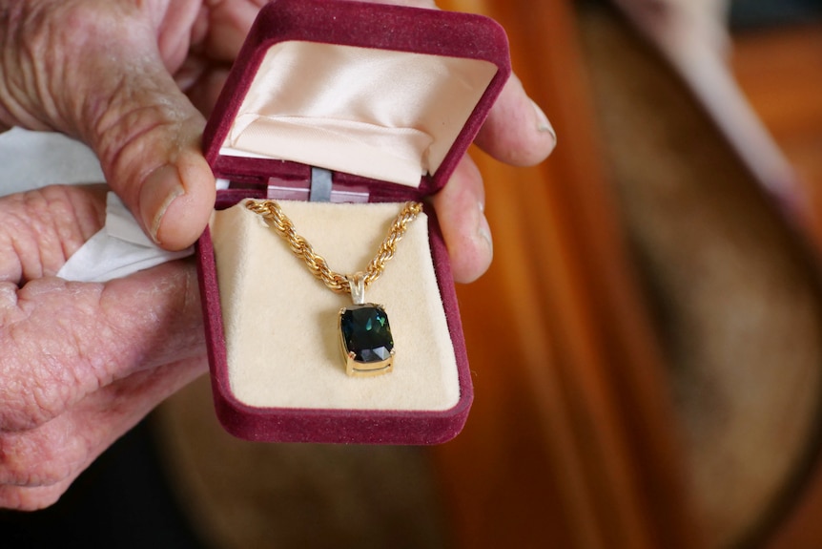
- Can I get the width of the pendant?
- 0.5 inches
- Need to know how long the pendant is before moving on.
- 1.0 inches
